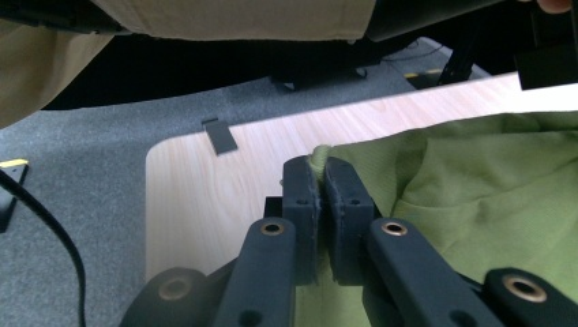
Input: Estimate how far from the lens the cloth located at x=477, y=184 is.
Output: 100 mm.
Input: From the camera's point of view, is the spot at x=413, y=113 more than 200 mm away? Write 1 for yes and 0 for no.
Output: 1
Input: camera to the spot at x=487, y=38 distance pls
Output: 1260 mm.
